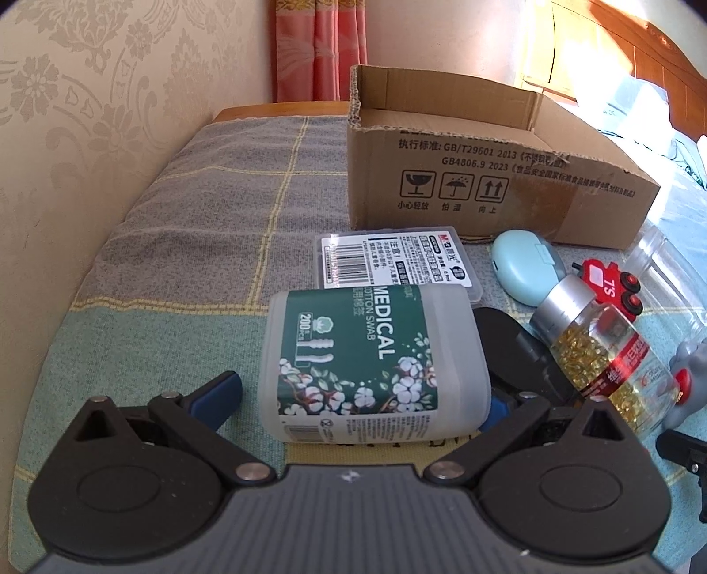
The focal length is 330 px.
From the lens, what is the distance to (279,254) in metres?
0.207

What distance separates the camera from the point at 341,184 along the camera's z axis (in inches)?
10.40

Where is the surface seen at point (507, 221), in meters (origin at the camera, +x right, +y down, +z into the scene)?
(0.109, -0.051, 0.204)

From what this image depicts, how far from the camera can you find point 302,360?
0.115 meters

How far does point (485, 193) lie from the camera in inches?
7.37

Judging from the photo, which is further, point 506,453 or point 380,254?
point 380,254

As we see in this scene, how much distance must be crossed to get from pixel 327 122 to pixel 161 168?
199mm

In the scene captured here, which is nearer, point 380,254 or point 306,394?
point 306,394

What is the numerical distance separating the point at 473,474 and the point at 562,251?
227mm

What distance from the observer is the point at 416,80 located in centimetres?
33.3

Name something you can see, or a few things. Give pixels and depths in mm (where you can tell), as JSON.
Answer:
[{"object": "checked cloth", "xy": [177, 221], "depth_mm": 219}, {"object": "green label", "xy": [375, 362], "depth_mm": 114}, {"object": "flat clear plastic case", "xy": [393, 262]}, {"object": "pale blue oval case", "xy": [526, 265], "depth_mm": 178}]

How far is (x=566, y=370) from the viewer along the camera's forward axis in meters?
0.140

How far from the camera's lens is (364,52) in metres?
0.867

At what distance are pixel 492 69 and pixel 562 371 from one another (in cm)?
152.8

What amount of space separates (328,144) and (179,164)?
0.159m

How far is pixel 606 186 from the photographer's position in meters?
0.173

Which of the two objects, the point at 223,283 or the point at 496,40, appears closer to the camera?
the point at 223,283

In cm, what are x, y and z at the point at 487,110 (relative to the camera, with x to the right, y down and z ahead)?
(18.1, -24.4, 35.4)
